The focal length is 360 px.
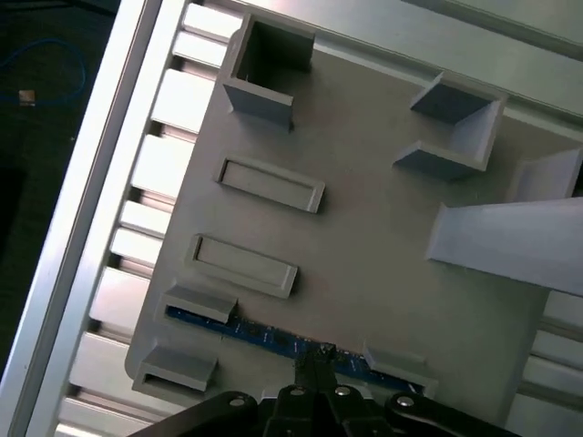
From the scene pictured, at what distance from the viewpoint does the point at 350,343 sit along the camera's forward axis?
0.20 metres

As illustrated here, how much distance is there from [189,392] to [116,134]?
5.80 inches

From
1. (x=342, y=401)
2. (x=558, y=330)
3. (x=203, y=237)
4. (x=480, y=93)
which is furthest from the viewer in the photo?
(x=558, y=330)

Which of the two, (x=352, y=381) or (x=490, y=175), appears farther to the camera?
(x=490, y=175)

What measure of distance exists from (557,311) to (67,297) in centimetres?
28.7

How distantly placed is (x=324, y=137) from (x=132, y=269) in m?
0.13

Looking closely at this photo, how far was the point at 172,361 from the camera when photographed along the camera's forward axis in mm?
187

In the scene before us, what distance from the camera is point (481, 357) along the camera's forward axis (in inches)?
8.04

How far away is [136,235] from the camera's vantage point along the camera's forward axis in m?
0.21

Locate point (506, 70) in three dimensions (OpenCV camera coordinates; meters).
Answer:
(0.126, -0.089, 0.208)

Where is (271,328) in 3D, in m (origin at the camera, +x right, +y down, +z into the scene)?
(-0.010, 0.057, 0.197)

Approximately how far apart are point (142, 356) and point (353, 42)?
21.5 centimetres

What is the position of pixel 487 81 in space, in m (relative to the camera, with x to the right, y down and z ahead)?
(0.115, -0.082, 0.207)

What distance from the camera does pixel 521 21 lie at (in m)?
0.21

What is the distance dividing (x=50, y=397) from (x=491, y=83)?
313 mm

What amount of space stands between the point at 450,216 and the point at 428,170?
2.7 cm

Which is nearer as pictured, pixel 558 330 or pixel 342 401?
pixel 342 401

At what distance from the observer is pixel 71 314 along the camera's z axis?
0.20 meters

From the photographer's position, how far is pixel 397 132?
0.20m

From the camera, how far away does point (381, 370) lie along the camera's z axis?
0.586ft

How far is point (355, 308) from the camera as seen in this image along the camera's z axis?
202 millimetres

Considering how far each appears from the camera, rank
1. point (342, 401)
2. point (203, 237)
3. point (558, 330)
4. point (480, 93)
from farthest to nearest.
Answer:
point (558, 330), point (203, 237), point (480, 93), point (342, 401)

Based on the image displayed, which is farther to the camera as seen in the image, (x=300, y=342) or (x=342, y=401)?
(x=300, y=342)
